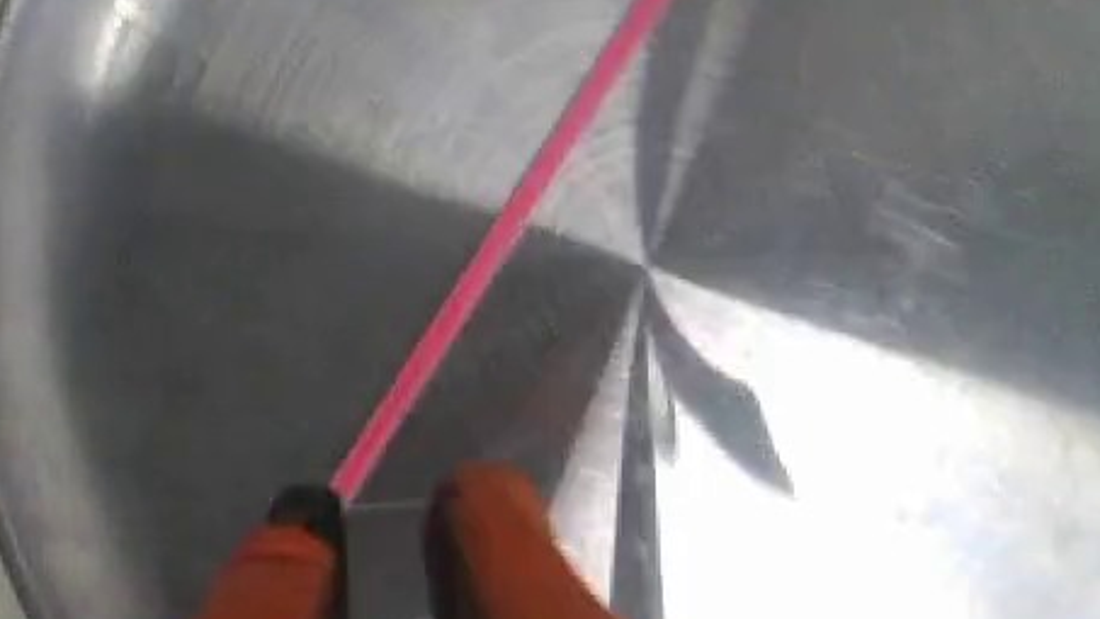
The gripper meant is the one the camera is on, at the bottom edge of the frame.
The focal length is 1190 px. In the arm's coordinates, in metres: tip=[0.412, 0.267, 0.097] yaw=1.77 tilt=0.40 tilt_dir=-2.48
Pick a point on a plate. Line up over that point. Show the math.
Plate: at (217, 13)
Spot straight below the gripper: (486, 430)
Gap right in the image ≈ -0.056 m
Gap up in the image ≈ 0.082 m
Image right, in the arm's axes = (cos(yaw), sin(yaw)) = (cos(1.77), sin(1.77)) = (-0.198, 0.980)
Image up, in the arm's axes = (-sin(yaw), cos(yaw)) = (-0.980, -0.198)
Move = gap right * image right + gap up * image up = -0.056 * (-0.198, 0.980) + 0.082 * (-0.980, -0.198) = (-0.069, -0.071) m
Goal = tip + move = (0.412, 0.267) + (-0.069, -0.071) = (0.343, 0.196) m
Distance to move = sqrt((-0.069)^2 + (-0.071)^2) = 0.099 m
Lined up before the move (within 0.02 m)? 0.099 >= 0.02, so no
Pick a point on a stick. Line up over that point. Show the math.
Stick: at (581, 112)
Spot straight below the gripper: (486, 430)
Gap right in the image ≈ 0.017 m
Gap up in the image ≈ 0.062 m
Image right, in the arm's axes = (cos(yaw), sin(yaw)) = (cos(1.77), sin(1.77)) = (-0.198, 0.980)
Image up, in the arm's axes = (-sin(yaw), cos(yaw)) = (-0.980, -0.198)
Move = gap right * image right + gap up * image up = 0.017 * (-0.198, 0.980) + 0.062 * (-0.980, -0.198) = (-0.064, 0.004) m
Goal = tip + move = (0.412, 0.267) + (-0.064, 0.004) = (0.348, 0.271) m
Distance to move = sqrt((-0.064)^2 + 0.004^2) = 0.064 m
Lined up before the move (within 0.02 m)? 0.064 >= 0.02, so no
